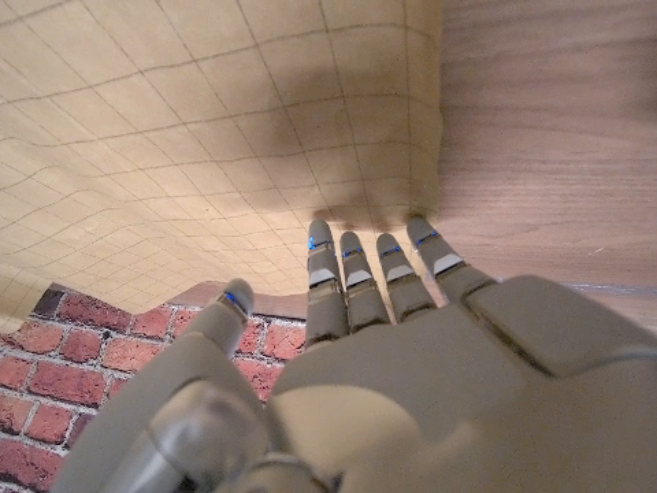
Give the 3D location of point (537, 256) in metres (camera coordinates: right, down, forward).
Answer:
(0.142, 0.007, 0.211)

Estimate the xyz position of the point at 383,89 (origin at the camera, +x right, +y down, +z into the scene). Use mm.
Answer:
(18, -48, 103)

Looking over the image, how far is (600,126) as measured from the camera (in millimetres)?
117

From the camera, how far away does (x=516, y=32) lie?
3.68 inches

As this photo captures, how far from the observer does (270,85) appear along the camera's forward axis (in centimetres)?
10.5

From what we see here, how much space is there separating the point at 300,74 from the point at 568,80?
8.9cm

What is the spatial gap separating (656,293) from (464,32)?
0.878 ft

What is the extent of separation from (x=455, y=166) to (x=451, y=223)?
0.174 ft

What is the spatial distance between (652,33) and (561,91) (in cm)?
2.2

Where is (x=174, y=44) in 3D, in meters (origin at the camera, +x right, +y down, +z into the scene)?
(-0.048, -0.058, 0.096)

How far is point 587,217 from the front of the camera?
6.50 inches

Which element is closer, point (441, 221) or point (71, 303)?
point (441, 221)

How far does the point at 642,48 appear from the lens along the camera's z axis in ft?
0.305

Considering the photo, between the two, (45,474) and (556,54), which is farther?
(45,474)

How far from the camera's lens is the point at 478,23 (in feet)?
0.305

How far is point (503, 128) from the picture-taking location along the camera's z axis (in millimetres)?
123

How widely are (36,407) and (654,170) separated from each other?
905 millimetres

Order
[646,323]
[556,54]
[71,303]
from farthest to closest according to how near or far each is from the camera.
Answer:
[71,303], [646,323], [556,54]

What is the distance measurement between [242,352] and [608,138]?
1.802ft

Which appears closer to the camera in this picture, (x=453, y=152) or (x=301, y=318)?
(x=453, y=152)

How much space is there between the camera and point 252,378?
0.532 meters

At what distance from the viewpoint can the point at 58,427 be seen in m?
0.564

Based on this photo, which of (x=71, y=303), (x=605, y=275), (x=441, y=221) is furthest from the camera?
(x=71, y=303)
